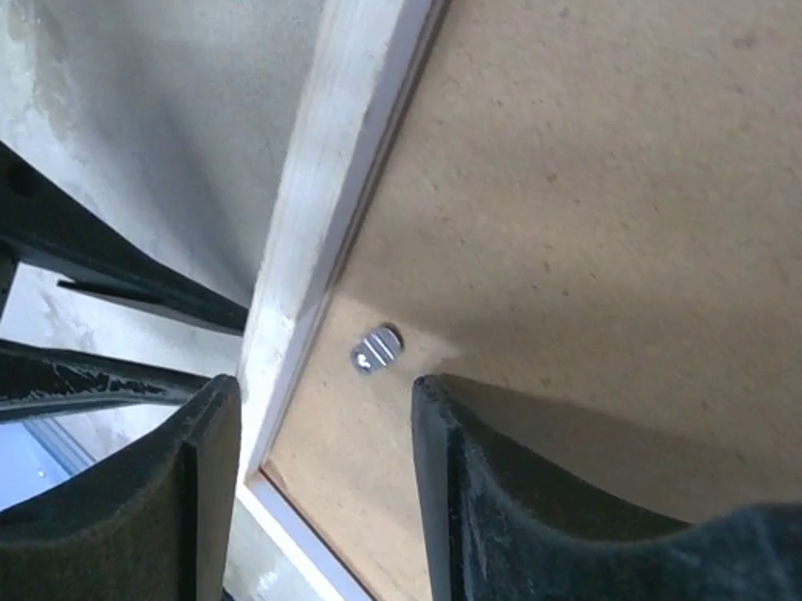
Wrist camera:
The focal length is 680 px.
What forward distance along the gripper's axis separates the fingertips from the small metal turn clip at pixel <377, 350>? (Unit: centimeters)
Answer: 1.5 cm
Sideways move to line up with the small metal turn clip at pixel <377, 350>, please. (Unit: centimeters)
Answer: 1.2 cm to the right
